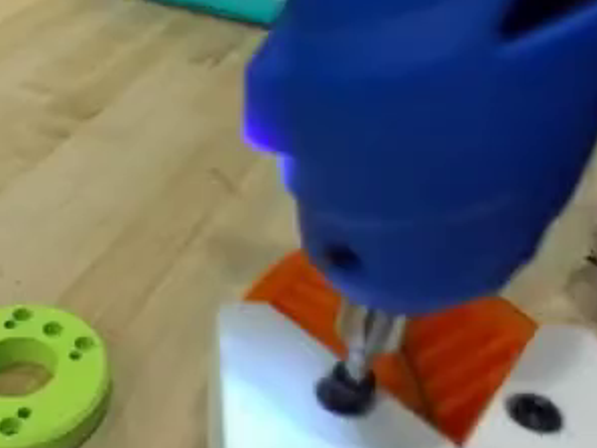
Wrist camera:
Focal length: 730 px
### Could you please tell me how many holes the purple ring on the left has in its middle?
One, but the ring is lime green.

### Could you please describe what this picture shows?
A blue tool with a metal bit is positioned over a black screw in a white part, with an orange piece beside it and a lime green ring nearby on a wooden surface.

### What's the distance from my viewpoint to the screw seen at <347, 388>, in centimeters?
10.0 centimetres

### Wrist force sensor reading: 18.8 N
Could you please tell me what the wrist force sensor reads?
18.8 N

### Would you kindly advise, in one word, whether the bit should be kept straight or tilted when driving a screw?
Straight

